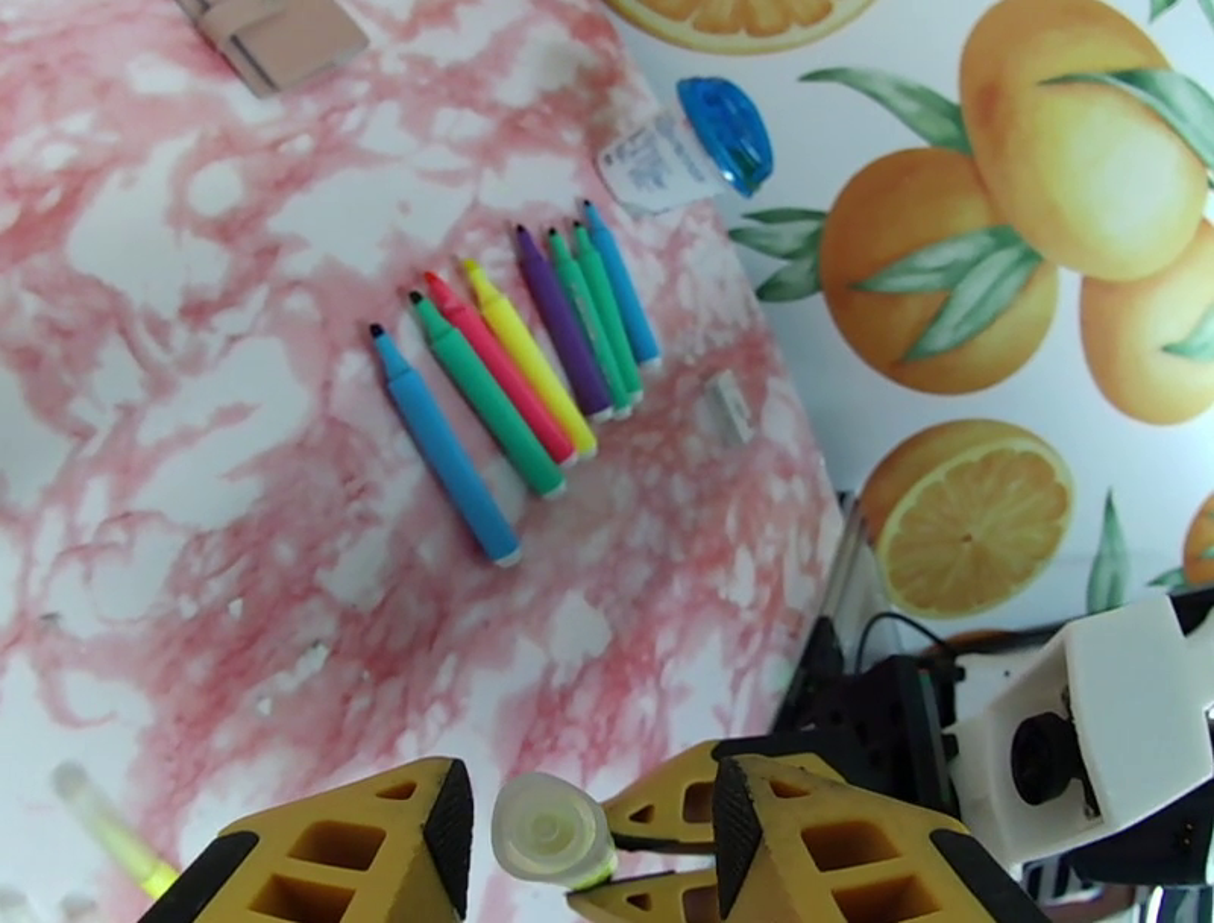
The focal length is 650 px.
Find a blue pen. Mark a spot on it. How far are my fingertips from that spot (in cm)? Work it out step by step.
Where the fingertips would meet: pixel (610, 786), depth ~ 9.0 cm
Blue pen: pixel (436, 441), depth ~ 27.5 cm
Forward = object depth - fingertip depth = 27.5 - 9.0 = 18.5 cm
Right of the fingertips ~ -7.1 cm
Down from the fingertips ~ -6.1 cm
Total distance = sqrt(forward**2 + right**2 + down**2) = sqrt(18.5**2 + (-7.1)**2 + (-6.1)**2) = 20.7 cm
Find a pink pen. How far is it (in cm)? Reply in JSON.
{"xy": [462, 315], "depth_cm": 29.8}
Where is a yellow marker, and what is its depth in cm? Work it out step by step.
Pixel: (500, 311)
Edge pixels: (464, 261), (593, 454)
Size in pixels = sqrt((593 - 464)**2 + (454 - 261)**2) = 232 px
Real size ~ 12.3 cm
Depth = focal length * real size / size in pixels = 650 * 12.3 / 232 = 34.5 cm
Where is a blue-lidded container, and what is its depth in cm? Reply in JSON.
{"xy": [701, 149], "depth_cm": 38.6}
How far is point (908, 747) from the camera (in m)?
0.137
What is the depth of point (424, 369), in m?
0.289
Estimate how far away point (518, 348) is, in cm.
32.2
